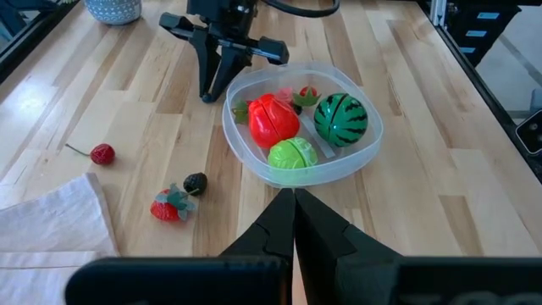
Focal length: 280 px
**Which one are the fingertips closer to: the green apple @ <291, 154> or the red apple @ <273, 119>?**
The green apple

**Tell me which is closer to the gripper: the striped melon or the small strawberry.**
The striped melon

**Estimate the straight-line distance from the gripper tips to the cherry. Answer in inches. Round it.**
12 in

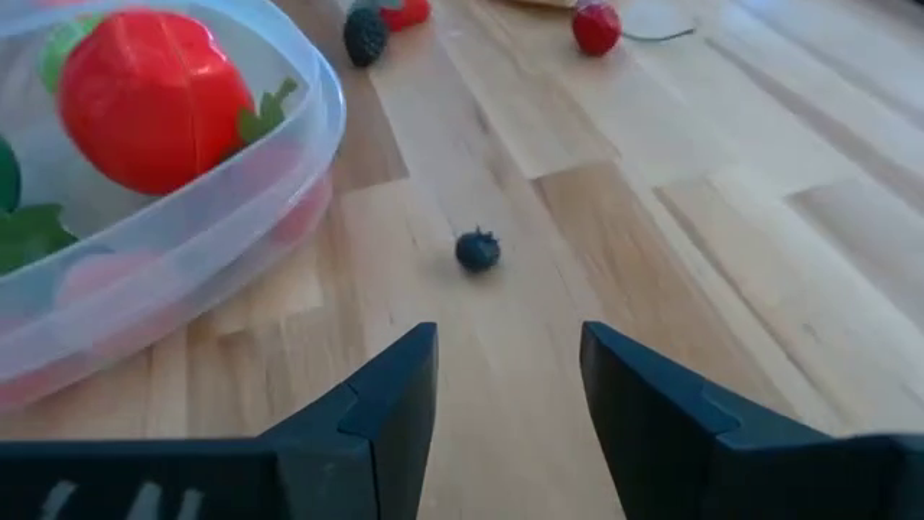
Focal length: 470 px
**Which one are the fingertips closer to: the tiny dark berry or the tupperware?**
The tiny dark berry

